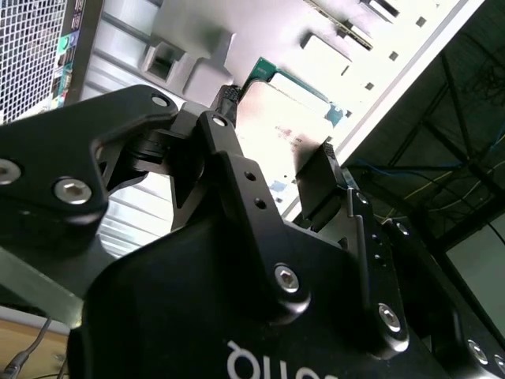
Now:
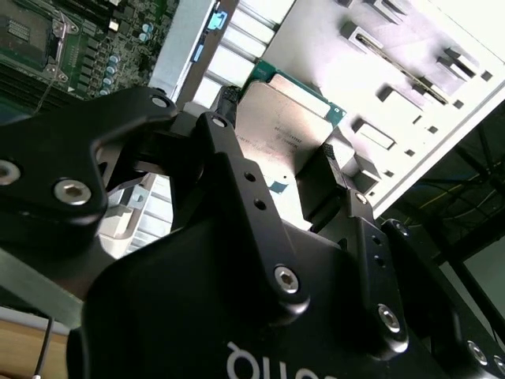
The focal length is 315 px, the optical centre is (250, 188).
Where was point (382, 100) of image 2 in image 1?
[304, 47]
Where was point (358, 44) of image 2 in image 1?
out of view
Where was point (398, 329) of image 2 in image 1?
on the gripper
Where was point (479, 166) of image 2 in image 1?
[459, 152]
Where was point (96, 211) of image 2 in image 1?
on the gripper
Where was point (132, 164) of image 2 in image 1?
on the gripper
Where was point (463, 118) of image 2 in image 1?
[401, 71]
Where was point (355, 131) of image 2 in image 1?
hidden
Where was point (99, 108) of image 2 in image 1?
on the gripper
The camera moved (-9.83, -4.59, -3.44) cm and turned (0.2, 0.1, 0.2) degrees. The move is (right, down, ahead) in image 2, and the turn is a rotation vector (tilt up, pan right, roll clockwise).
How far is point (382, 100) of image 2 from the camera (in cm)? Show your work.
In image 1: (304, 47)
Lens distortion: small
With the camera's turn undone = (304, 47) rotated by (-0.2, -0.1, -0.2) degrees = (303, 48)
Disparity in x = 303 − 382 = -79 px
Pixels from centre = 303 − 250 = 53 px
Depth = (focal length × move right − pixels from centre × move ahead) ÷ disparity = (315 × (-9.83) − 53 × (-3.44)) ÷ (-79) = (-3096.45 − (-182.32)) ÷ (-79) = -2914.13 ÷ (-79) = 36.9 cm
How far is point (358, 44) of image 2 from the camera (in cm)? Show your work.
In image 1: out of view, so can't triangulate
Estimated depth ≈ 31.2 cm
